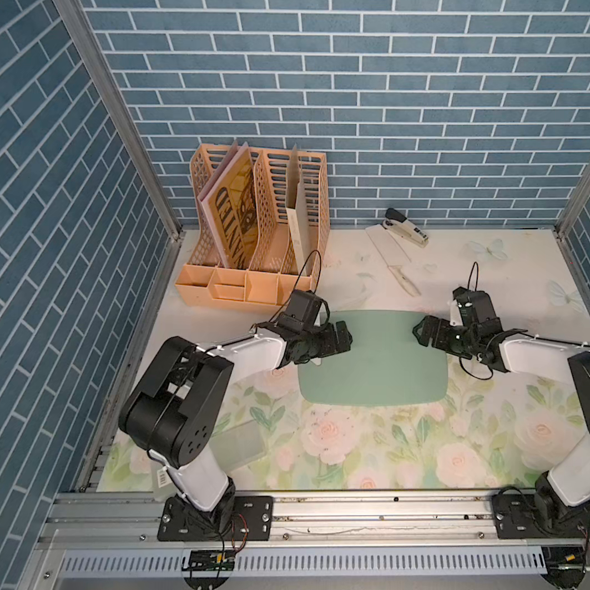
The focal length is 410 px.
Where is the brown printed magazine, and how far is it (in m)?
(228, 201), 0.953 m
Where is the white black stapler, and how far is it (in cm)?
(394, 221), 121.1 cm
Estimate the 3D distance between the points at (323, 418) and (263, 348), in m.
0.331
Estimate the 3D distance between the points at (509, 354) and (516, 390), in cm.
28.7
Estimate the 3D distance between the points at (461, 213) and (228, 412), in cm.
84.2
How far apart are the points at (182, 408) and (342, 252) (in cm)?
75.2
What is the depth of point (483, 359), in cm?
73.4
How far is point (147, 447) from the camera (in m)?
0.478
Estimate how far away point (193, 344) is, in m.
0.532
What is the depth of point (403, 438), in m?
0.848
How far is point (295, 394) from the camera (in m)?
0.906
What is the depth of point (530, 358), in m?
0.632
